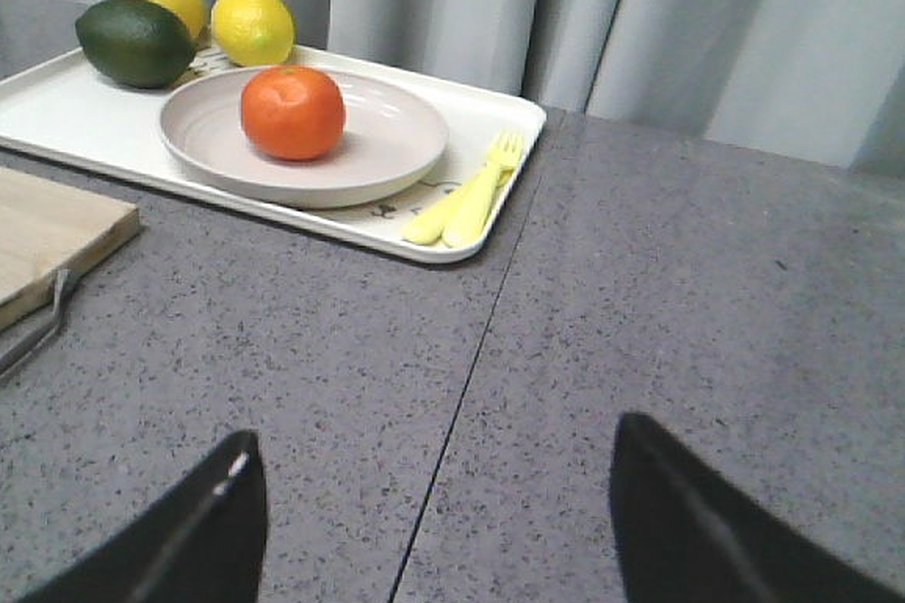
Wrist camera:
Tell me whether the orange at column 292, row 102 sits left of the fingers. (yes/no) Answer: Yes
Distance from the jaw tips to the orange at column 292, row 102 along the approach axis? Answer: Around 40.9 cm forward.
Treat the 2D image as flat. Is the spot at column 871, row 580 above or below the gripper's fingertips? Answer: In the 2D image, the spot at column 871, row 580 is below the gripper's fingertips.
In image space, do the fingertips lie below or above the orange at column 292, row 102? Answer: The fingertips appear below the orange at column 292, row 102 in the camera image.
